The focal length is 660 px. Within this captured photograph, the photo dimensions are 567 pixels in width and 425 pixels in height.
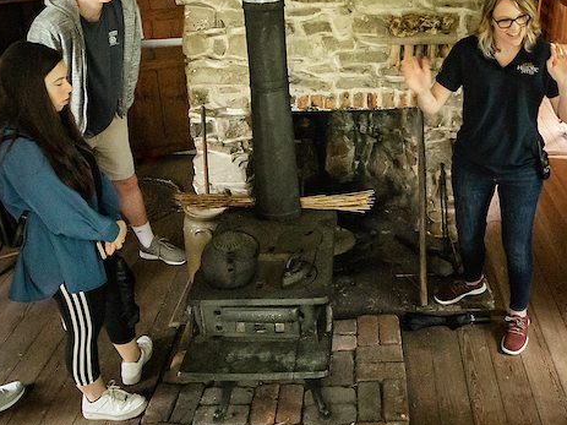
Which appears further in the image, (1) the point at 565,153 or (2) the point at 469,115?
(1) the point at 565,153

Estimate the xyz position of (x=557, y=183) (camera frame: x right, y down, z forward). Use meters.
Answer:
(1.95, -0.21, 4.52)

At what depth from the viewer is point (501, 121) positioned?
2.65 m

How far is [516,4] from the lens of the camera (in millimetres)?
2442

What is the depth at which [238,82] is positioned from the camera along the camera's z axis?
3.57 meters

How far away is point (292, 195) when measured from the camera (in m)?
2.78

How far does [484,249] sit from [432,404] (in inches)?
33.0

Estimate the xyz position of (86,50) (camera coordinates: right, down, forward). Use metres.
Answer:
(-0.93, -0.78, 3.18)

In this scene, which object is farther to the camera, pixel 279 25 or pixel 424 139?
pixel 424 139

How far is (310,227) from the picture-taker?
2.77m

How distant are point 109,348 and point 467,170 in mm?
1881

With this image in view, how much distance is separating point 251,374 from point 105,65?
1670 millimetres

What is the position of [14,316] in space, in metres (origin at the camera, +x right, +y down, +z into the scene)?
(-1.34, 0.51, 3.55)

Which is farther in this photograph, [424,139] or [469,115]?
[424,139]

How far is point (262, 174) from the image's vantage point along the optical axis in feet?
8.98

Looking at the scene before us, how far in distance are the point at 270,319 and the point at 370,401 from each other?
599mm

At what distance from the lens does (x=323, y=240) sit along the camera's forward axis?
2676 mm

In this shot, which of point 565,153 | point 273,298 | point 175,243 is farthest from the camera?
point 565,153

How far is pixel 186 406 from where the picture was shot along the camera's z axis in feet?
9.38

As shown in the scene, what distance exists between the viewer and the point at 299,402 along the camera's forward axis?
9.28ft

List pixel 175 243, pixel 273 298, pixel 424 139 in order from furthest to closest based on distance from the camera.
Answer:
pixel 175 243, pixel 424 139, pixel 273 298

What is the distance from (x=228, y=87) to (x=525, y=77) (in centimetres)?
164

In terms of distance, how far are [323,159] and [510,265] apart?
1384 millimetres
